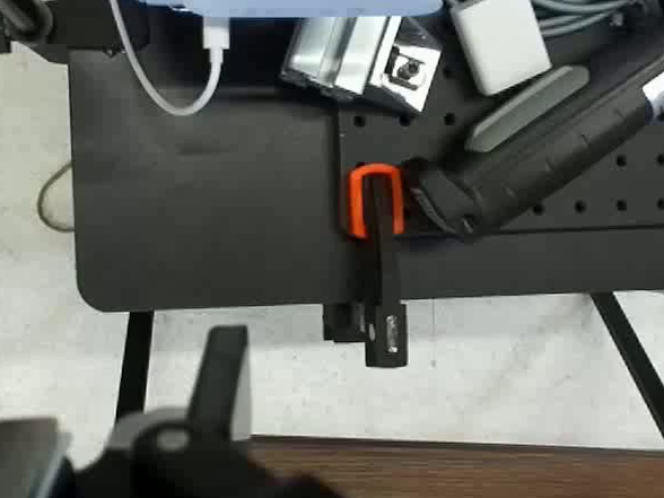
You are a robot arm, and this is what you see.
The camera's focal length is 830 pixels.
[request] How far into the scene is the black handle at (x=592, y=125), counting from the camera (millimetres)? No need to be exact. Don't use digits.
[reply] Four hundred forty millimetres
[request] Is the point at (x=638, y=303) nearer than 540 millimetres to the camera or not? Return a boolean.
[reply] False
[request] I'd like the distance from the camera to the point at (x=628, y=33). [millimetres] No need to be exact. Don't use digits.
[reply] Four hundred seventy-nine millimetres
